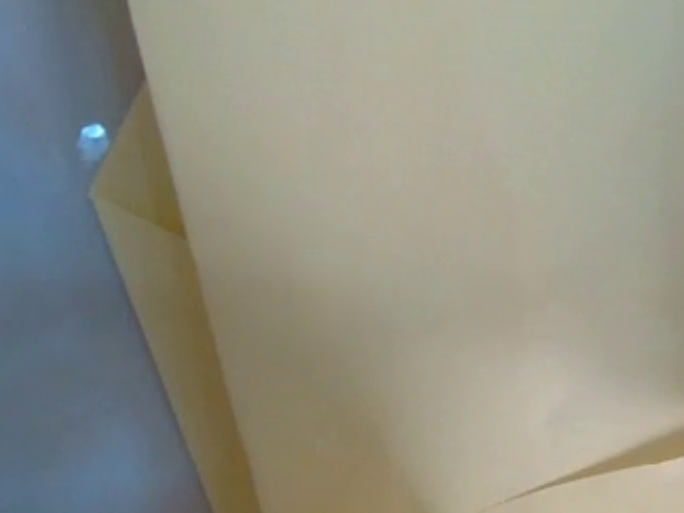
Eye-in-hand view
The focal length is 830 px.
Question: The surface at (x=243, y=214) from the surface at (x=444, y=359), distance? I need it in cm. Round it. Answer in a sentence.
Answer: Going straight from the surface at (x=243, y=214) to the surface at (x=444, y=359) covers 3 centimetres.

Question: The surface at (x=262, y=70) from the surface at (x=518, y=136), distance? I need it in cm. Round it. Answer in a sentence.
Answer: Going straight from the surface at (x=262, y=70) to the surface at (x=518, y=136) covers 3 centimetres.

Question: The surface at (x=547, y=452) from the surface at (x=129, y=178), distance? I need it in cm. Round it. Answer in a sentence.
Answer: Going straight from the surface at (x=547, y=452) to the surface at (x=129, y=178) covers 6 centimetres.

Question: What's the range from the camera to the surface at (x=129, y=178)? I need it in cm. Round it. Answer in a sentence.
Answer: From where the picture was taken, the surface at (x=129, y=178) is about 8 centimetres away.

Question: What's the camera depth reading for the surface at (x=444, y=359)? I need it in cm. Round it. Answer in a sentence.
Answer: The depth of the surface at (x=444, y=359) is 9 centimetres.

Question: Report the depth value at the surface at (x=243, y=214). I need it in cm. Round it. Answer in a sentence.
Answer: Looking through the camera, the surface at (x=243, y=214) is about 8 centimetres away.

